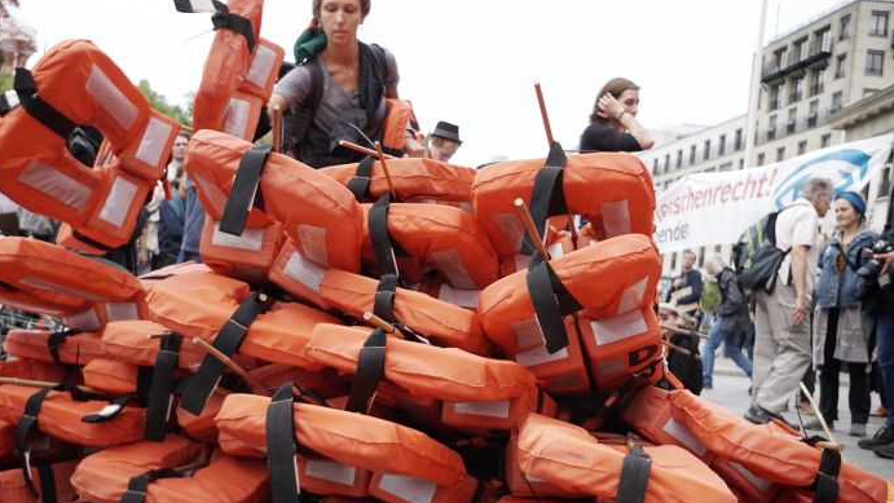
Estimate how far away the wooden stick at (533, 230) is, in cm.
191.1
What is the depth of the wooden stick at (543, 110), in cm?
217.2
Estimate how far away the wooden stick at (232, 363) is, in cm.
220.7
